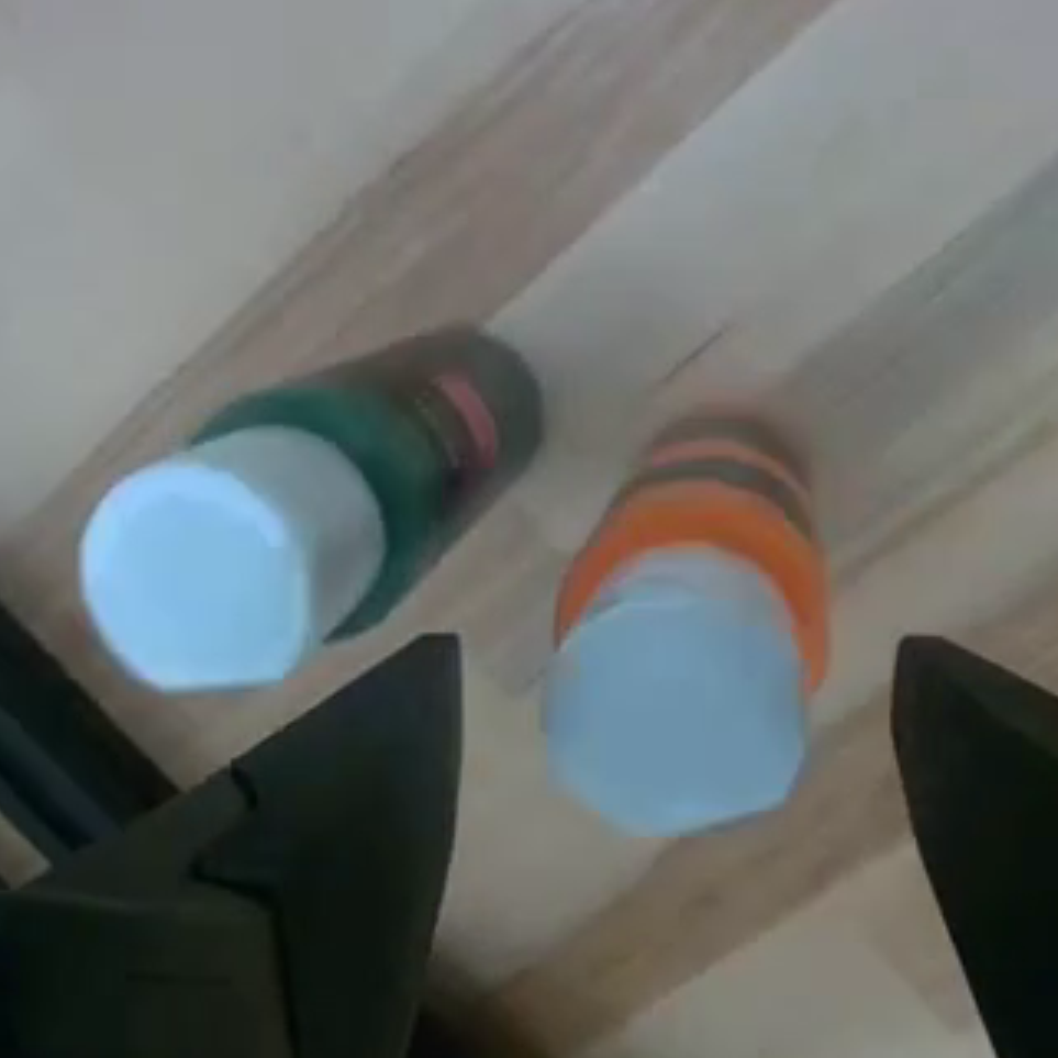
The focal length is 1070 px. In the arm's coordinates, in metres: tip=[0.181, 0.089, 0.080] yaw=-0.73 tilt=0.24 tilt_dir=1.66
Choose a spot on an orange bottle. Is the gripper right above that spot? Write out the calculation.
Orange bottle: at (687, 631)
Where the gripper would land: (706, 677)
Gap right in the picture ≈ -0.002 m
Gap up in the picture ≈ 0.005 m
Picture right, in the arm's axes = (cos(yaw), sin(yaw)) = (cos(-0.73), sin(-0.73)) = (0.745, -0.667)
Picture up, in the arm's axes = (-sin(yaw), cos(yaw)) = (0.667, 0.745)
Move = gap right · picture right + gap up · picture up = -0.002 · (0.745, -0.667) + 0.005 · (0.667, 0.745) = (0.002, 0.005) m
New position = tip + move = (0.181, 0.089) + (0.002, 0.005) = (0.183, 0.094) m
Length of the move = √(0.002² + 0.005²) = 0.005 m
Lined up (within 0.02 m)? 0.005 < 0.02, so yes
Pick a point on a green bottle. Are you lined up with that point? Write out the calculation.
Green bottle: at (298, 509)
Where the gripper would land: (706, 677)
Gap right in the picture ≈ -0.041 m
Gap up in the picture ≈ 0.018 m
Picture right, in the arm's axes = (cos(yaw), sin(yaw)) = (cos(-0.73), sin(-0.73)) = (0.745, -0.667)
Picture up, in the arm's axes = (-sin(yaw), cos(yaw)) = (0.667, 0.745)
Move = gap right · picture right + gap up · picture up = -0.041 · (0.745, -0.667) + 0.018 · (0.667, 0.745) = (-0.019, 0.041) m
New position = tip + move = (0.181, 0.089) + (-0.019, 0.041) = (0.162, 0.130) m
Length of the move = √((-0.019)² + 0.041²) = 0.045 m
Lined up (within 0.02 m)? 0.045 ≥ 0.02, so no
